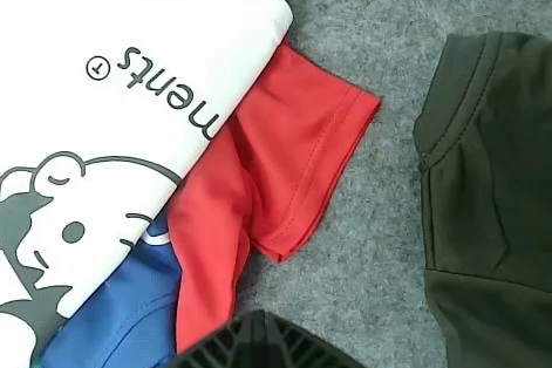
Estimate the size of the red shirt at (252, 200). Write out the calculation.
Real size ≈ 14.3 cm
Endpoints: (177, 305), (339, 79)
Size in pixels = sqrt((339 - 177)^2 + (305 - 79)^2) = 278 px
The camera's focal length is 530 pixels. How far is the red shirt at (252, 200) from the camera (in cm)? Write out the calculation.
Depth = focal length * real size / size in pixels = 530 * 14.3 / 278 = 27.3 cm
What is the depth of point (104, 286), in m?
0.249
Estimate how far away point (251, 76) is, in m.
0.262
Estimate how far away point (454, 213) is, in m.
0.253
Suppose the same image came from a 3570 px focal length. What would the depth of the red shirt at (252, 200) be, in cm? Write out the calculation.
Depth = focal length * real size / size in pixels = 3570 * 14.3 / 278 = 183.6 cm
